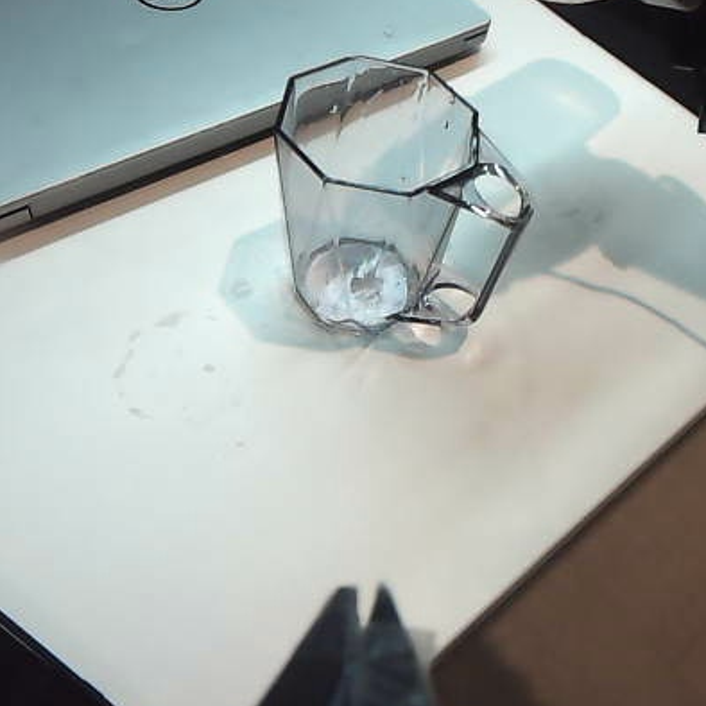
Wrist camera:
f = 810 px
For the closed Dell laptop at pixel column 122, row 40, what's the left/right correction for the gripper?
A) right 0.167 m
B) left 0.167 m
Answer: B
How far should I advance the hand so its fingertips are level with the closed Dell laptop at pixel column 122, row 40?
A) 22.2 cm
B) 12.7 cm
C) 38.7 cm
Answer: C
